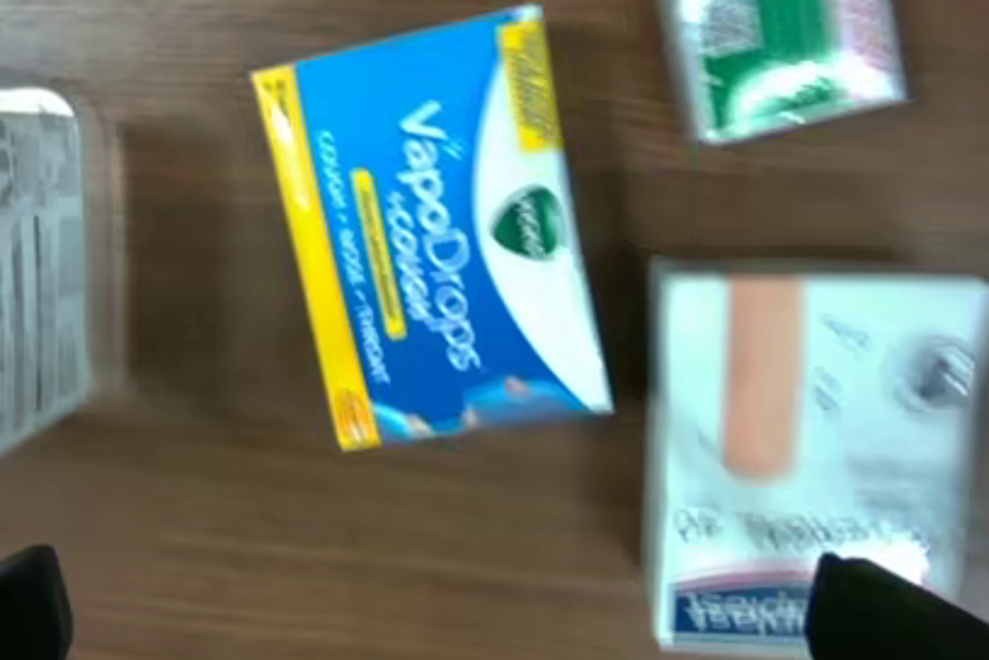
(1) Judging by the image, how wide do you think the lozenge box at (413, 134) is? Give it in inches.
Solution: 3.0
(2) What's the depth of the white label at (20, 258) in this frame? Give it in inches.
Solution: 8.4
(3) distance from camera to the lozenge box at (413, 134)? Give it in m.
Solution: 0.212
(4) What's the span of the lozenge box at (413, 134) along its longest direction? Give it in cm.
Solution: 10.9
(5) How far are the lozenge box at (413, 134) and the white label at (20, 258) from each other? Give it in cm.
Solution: 11.3
